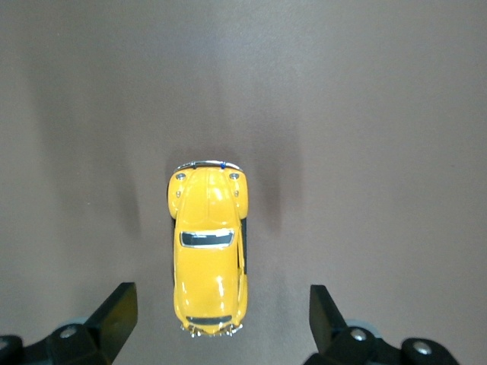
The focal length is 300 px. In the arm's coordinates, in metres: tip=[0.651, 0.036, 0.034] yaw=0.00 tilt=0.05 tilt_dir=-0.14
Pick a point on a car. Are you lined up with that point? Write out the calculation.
Car: at (209, 259)
Spot straight below the gripper: (226, 288)
Offset right in the picture: about -0.009 m
Offset up in the picture: about 0.017 m
Picture right, in the arm's axes = (cos(yaw), sin(yaw)) = (cos(0.00), sin(0.00)) = (1.000, 0.000)
Picture up, in the arm's axes = (-sin(yaw), cos(yaw)) = (0.000, 1.000)
Move = offset right * picture right + offset up * picture up = -0.009 * (1.000, 0.000) + 0.017 * (0.000, 1.000) = (-0.009, 0.017) m
Target = tip + move = (0.651, 0.036) + (-0.009, 0.017) = (0.642, 0.053) m
Length of the move = sqrt((-0.009)^2 + 0.017^2) = 0.019 m
Lined up (within 0.02 m)? 0.019 < 0.02, so yes
